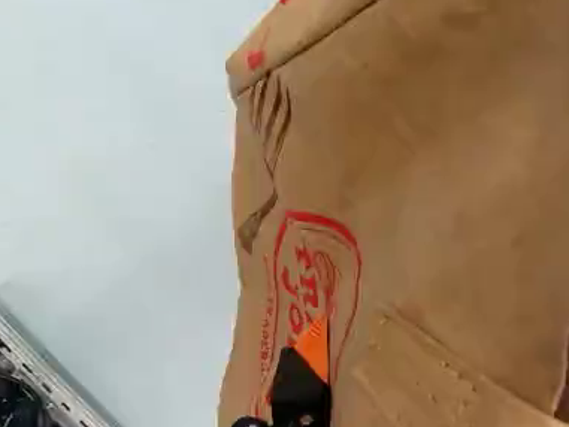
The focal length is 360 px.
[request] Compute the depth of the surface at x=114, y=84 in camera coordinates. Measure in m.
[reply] 0.799 meters
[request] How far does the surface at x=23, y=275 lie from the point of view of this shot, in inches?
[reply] 30.4 inches
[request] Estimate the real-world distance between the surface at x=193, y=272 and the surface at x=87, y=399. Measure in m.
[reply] 0.358 meters
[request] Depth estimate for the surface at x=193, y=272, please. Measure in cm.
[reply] 80.9 centimeters
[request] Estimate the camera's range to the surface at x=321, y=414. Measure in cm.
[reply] 11.3 centimeters
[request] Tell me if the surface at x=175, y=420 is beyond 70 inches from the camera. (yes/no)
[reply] No
